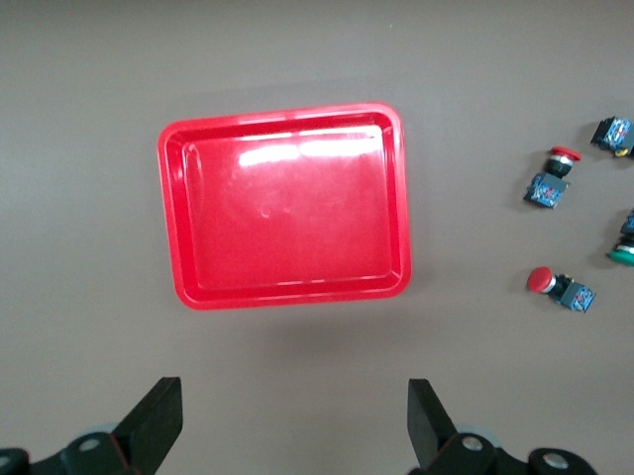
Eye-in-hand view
The breadth of the red tray at x=284, y=202 is about 32.7 centimeters.
